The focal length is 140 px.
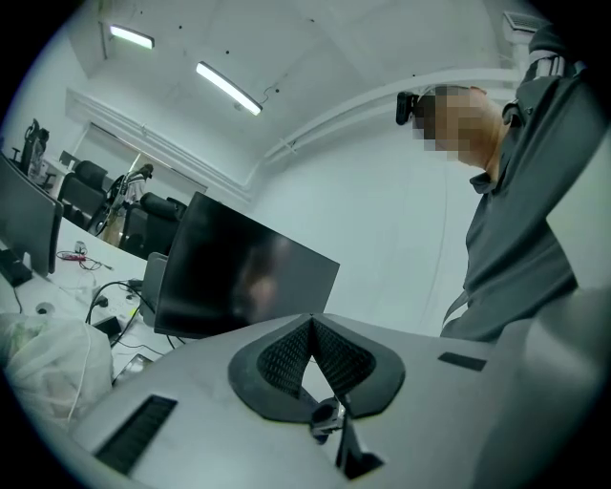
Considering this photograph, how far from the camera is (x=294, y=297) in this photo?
497 millimetres

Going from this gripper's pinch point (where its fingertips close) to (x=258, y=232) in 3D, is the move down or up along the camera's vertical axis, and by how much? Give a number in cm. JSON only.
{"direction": "up", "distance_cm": 8.5}

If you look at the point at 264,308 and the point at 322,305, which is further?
the point at 322,305

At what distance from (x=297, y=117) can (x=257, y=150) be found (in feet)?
3.847

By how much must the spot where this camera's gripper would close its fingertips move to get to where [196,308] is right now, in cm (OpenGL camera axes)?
(-28.4, -10.6, -17.8)

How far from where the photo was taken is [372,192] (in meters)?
1.151

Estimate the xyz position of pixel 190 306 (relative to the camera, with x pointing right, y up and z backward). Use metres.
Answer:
(-0.285, -0.152, -0.279)

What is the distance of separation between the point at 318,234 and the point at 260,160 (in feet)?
7.875

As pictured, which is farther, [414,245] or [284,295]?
[414,245]

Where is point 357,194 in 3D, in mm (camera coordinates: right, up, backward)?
(464, 461, -1259)

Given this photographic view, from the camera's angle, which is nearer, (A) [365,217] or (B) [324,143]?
(A) [365,217]

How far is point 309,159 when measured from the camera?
6.957ft

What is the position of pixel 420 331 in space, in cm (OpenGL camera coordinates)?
(60.8, -47.4, -58.6)

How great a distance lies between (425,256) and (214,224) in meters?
1.017

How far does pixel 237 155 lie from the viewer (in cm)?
244.6

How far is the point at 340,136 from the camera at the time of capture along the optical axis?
1.825 metres

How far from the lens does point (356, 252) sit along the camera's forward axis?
1063mm

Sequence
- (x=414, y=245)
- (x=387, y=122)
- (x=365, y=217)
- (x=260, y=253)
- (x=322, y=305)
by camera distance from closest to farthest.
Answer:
1. (x=260, y=253)
2. (x=322, y=305)
3. (x=414, y=245)
4. (x=365, y=217)
5. (x=387, y=122)

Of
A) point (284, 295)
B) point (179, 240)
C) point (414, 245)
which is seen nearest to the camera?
point (179, 240)

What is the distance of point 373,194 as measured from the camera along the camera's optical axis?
1138 millimetres

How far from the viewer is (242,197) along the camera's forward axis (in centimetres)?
284.8

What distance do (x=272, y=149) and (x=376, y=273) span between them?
2718 mm

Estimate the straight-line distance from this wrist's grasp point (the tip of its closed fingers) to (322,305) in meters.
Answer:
0.548

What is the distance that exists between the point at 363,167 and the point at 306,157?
1271 mm

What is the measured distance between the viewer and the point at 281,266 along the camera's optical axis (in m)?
0.445

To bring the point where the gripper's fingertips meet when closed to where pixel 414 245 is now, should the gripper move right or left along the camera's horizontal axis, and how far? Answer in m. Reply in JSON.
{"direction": "right", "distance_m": 0.666}

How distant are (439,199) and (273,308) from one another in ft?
3.829
